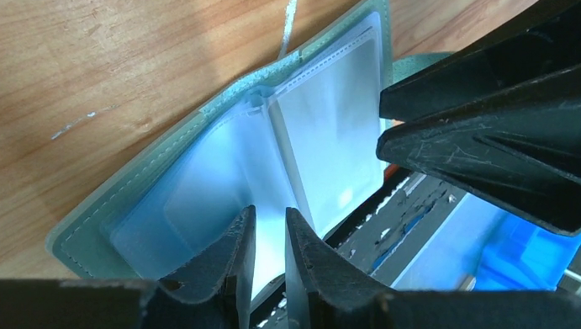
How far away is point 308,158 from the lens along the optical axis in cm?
15.6

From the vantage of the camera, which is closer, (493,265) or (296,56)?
(296,56)

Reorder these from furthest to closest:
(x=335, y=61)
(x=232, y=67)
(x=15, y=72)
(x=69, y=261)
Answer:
(x=335, y=61) → (x=232, y=67) → (x=69, y=261) → (x=15, y=72)

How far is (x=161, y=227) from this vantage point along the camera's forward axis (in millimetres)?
118

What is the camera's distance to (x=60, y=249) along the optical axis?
0.332 ft

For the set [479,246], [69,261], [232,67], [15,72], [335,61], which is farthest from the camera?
[479,246]

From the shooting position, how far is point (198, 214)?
5.01 inches

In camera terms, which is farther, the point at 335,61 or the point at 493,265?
the point at 493,265

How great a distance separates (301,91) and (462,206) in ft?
1.13

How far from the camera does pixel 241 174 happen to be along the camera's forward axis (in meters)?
0.14

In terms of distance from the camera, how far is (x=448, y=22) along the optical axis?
0.23 m

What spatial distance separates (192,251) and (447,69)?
12.6 cm

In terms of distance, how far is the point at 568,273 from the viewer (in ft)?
12.86

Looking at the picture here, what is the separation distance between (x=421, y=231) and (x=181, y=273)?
0.30 metres

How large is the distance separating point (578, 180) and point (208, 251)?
0.416ft

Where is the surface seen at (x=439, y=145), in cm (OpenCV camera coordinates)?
(5.5, -0.7, 13.9)

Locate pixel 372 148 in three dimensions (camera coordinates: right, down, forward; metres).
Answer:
(0.041, -0.008, 0.187)

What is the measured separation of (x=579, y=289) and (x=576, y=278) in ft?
0.43

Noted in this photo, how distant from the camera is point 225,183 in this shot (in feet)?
0.43

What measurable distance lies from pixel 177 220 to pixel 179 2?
0.07 m

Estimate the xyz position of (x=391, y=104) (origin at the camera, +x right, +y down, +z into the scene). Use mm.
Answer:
(46, -27, 170)

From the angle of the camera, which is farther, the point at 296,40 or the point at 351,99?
the point at 351,99

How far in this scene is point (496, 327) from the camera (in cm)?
3.2
